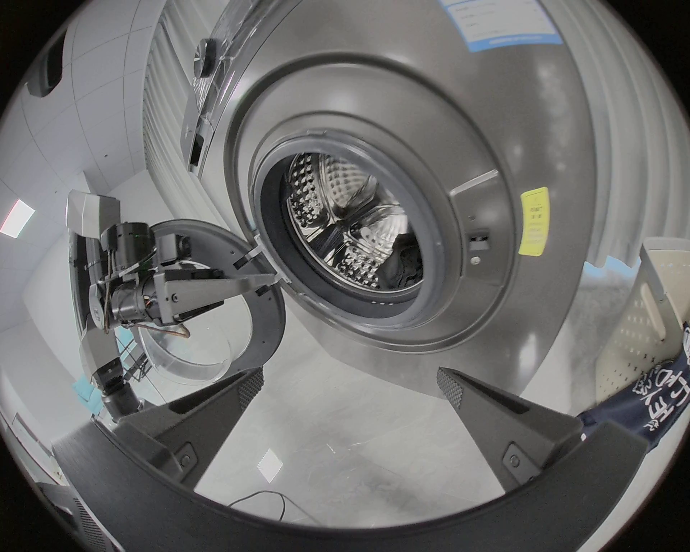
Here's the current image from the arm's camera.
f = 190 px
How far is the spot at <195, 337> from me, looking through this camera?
about 0.375 meters
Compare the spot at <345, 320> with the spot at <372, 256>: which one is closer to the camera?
the spot at <345, 320>
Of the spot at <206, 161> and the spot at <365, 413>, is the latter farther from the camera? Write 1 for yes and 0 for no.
1
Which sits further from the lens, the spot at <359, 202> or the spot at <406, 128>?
the spot at <359, 202>
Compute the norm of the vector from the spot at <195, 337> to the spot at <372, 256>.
about 0.547 meters
